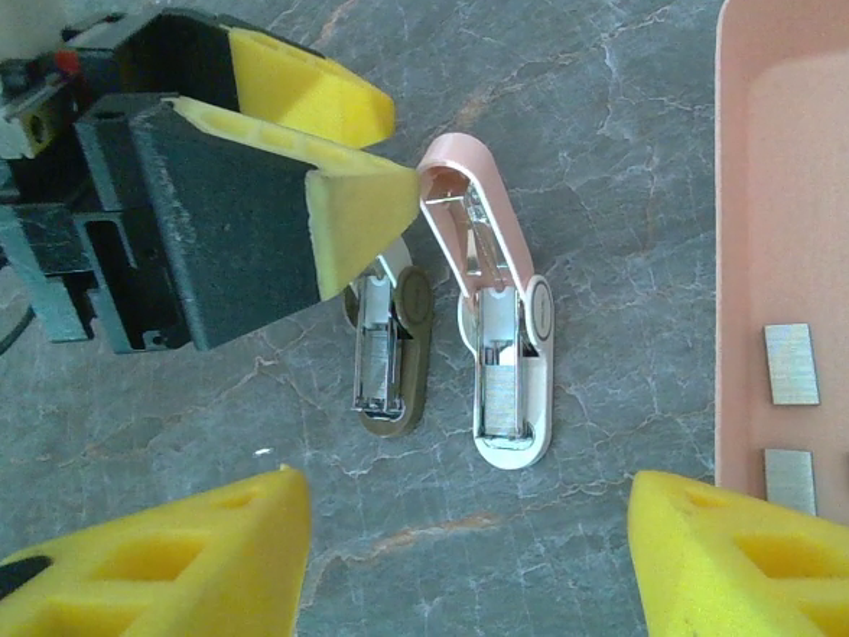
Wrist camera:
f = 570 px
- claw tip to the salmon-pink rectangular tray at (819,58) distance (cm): 19
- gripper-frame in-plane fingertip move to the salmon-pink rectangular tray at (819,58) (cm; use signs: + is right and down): [12, -6]
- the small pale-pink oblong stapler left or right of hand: right
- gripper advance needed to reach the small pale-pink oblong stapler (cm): 10
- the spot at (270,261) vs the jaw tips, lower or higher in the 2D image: higher
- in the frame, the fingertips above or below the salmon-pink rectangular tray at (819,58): below
